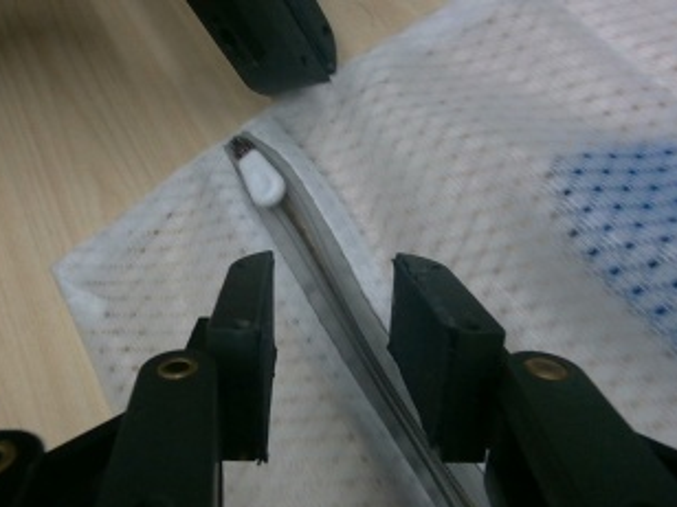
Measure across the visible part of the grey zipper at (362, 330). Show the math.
Real size ≈ 1.4 cm
Endpoints: (338, 346), (379, 321)
Size in the image = √((379 − 338)² + (346 − 321)²) = 48 px
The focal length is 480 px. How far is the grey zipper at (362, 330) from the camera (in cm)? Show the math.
Distance = focal length × real size ÷ size in the image = 480 × 1.4 ÷ 48 = 14.0 cm
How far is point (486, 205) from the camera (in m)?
0.14
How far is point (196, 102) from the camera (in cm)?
17.0
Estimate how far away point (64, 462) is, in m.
0.06
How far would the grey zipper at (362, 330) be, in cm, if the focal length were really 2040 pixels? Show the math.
Distance = focal length × real size ÷ size in the image = 2040 × 1.4 ÷ 48 = 59.5 cm
